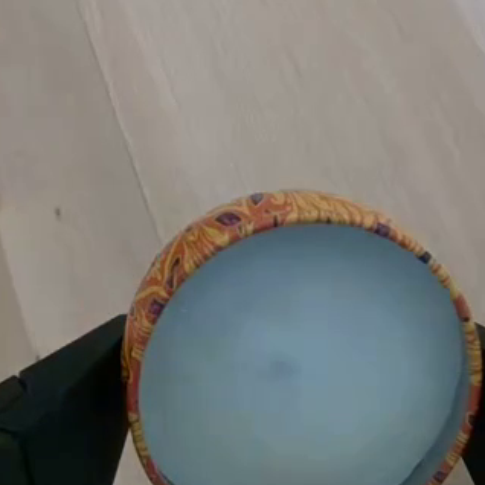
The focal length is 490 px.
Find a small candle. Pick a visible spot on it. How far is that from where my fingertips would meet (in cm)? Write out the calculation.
Where the fingertips would meet: pixel (280, 332), depth: about 10.9 cm
Small candle: pixel (299, 374), depth: about 8.4 cm
Forward = object depth - fingertip depth = 8.4 - 10.9 = -2.5 cm
Right of the fingertips: about 0.1 cm
Down from the fingertips: about 0.3 cm
Total distance = sqrt(forward^2 + right^2 + down^2) = sqrt((-2.5)^2 + 0.1^2 + 0.3^2) = 2.5 cm
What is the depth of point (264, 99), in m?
0.143
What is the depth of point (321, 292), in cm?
8.2
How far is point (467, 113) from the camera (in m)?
0.139
